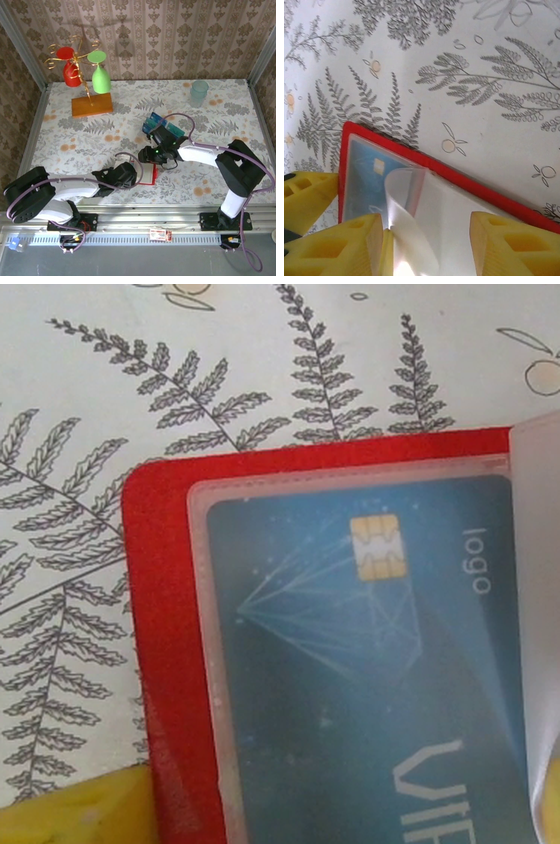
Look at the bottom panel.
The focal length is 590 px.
- sideways offset of the blue card located at <369, 714> from fingertips: 0.2 cm right
- depth at the blue card located at <369, 714>: 9.0 cm
